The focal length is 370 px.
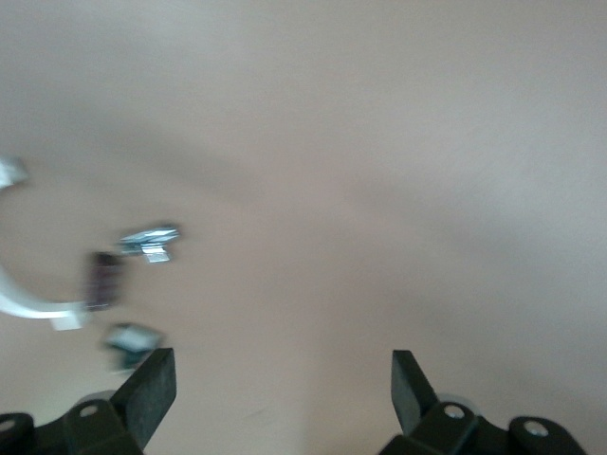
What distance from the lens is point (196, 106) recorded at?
0.357 m

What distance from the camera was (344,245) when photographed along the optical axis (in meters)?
0.399

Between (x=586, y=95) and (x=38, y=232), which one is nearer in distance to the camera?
(x=586, y=95)

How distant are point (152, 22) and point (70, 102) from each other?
11.5 centimetres

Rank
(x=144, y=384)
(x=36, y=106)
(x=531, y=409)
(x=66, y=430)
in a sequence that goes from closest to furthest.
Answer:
1. (x=66, y=430)
2. (x=144, y=384)
3. (x=36, y=106)
4. (x=531, y=409)

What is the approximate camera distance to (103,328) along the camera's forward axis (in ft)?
1.456

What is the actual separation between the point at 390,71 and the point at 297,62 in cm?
8.7

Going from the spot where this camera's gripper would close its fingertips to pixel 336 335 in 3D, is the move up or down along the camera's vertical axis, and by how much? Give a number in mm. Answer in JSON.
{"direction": "down", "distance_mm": 61}

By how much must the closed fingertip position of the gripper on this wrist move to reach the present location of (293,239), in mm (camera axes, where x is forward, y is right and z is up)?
(235, -4, 54)

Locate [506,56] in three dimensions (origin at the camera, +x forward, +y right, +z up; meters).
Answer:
(0.333, 0.183, 0.160)

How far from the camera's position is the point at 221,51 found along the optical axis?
1.117 ft

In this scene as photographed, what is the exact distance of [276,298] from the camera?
1.387 feet

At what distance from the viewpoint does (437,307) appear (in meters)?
0.420

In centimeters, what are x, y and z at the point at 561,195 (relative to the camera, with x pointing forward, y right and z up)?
(37.3, 26.1, 3.7)

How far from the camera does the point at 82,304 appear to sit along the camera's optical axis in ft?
1.412

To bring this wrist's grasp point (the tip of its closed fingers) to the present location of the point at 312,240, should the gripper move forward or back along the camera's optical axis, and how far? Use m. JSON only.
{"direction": "forward", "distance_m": 0.234}

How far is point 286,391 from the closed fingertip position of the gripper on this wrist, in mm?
335

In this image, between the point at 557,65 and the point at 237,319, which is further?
the point at 237,319

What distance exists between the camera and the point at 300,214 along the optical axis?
0.389m

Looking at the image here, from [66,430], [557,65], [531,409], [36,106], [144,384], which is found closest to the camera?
[66,430]

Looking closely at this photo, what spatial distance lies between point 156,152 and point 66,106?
0.095 metres

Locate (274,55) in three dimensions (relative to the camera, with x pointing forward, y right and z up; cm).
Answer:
(34.0, -3.0, 16.4)

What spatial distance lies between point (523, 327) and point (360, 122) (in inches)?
11.93

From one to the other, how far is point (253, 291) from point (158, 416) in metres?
0.289

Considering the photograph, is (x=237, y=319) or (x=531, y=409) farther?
(x=531, y=409)

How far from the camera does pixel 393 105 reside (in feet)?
1.151

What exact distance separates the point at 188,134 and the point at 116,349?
0.282 m
